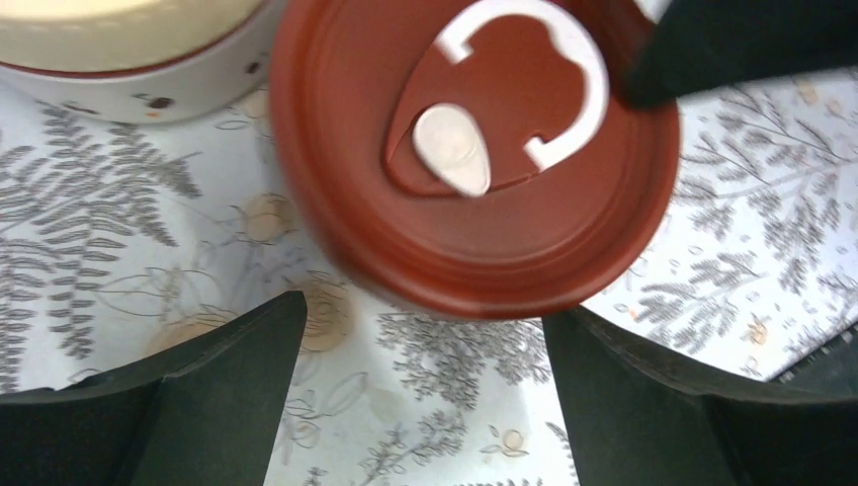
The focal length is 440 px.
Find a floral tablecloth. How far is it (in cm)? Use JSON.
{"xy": [102, 224], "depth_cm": 14.7}
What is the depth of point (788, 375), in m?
0.200
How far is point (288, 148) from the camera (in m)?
0.099
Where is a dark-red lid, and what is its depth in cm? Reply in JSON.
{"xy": [476, 152], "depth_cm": 10.7}
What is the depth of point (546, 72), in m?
0.115
